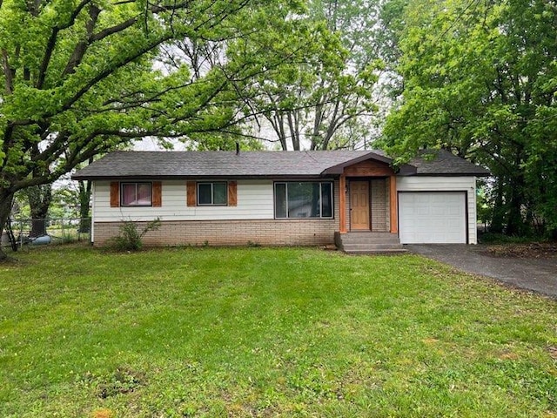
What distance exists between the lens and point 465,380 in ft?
9.45

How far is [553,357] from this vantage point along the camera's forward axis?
329 centimetres

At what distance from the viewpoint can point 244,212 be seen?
12281 mm

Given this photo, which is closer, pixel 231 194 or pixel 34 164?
pixel 34 164

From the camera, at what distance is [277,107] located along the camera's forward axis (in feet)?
28.7

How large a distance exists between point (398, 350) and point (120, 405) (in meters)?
2.69

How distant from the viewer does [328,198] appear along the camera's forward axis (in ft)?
40.8

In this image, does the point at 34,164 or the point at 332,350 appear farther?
the point at 34,164

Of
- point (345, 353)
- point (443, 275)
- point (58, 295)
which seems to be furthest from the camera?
point (443, 275)

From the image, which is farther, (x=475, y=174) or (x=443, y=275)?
(x=475, y=174)

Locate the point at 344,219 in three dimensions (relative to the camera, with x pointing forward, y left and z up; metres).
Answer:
(11.58, -2.34, -0.36)

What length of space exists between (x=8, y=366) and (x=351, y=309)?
13.4ft

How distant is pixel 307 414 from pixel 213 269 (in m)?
5.70

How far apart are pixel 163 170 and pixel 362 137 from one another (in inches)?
660

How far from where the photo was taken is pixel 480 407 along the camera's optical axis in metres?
2.49

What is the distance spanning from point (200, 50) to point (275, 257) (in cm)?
616

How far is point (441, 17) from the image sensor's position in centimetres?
1066

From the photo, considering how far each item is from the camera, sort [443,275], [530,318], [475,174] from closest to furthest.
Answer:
[530,318] < [443,275] < [475,174]

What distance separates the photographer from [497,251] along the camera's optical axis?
10.2 meters

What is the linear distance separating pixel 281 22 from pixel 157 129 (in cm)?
403

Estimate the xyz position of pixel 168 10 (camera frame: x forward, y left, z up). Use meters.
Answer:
(6.77, 2.30, 4.13)

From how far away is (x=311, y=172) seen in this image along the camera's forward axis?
12.1m

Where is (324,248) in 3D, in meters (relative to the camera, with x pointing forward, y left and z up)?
(11.34, -1.59, -1.38)
